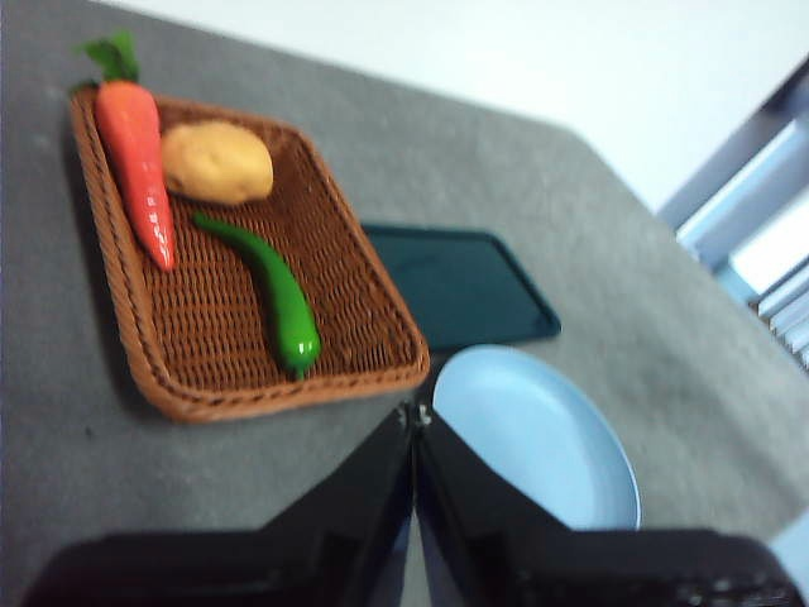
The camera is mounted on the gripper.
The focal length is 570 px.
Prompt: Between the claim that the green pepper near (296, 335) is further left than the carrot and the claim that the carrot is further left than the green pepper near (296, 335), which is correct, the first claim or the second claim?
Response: the second claim

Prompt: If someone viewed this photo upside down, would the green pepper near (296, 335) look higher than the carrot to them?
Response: yes

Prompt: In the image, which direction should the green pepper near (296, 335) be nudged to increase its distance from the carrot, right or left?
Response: right

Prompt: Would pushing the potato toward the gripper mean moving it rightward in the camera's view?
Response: yes

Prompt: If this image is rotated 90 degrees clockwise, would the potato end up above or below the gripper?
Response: above

